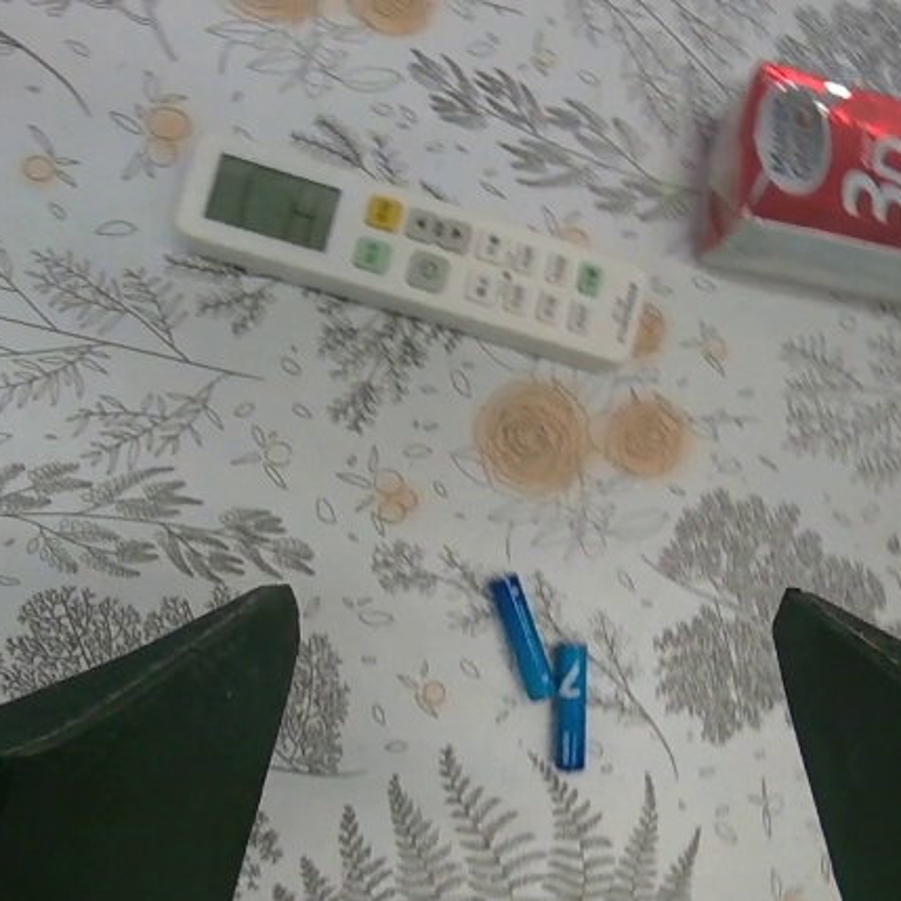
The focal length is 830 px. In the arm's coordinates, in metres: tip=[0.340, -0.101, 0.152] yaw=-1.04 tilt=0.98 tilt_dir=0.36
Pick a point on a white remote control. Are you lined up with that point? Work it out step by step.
White remote control: at (414, 248)
Where the gripper would land if it went straight down: (447, 594)
Gap right in the image ≈ -0.015 m
Gap up in the image ≈ 0.109 m
Image right, in the arm's axes = (cos(yaw), sin(yaw)) = (cos(-1.04), sin(-1.04)) = (0.506, -0.862)
Image up, in the arm's axes = (-sin(yaw), cos(yaw)) = (0.862, 0.506)
Move = gap right × image right + gap up × image up = -0.015 × (0.506, -0.862) + 0.109 × (0.862, 0.506) = (0.086, 0.068) m
New position = tip + move = (0.340, -0.101) + (0.086, 0.068) = (0.426, -0.033) m
Length of the move = √(0.086² + 0.068²) = 0.110 m
Lined up (within 0.02 m)? 0.110 ≥ 0.02, so no
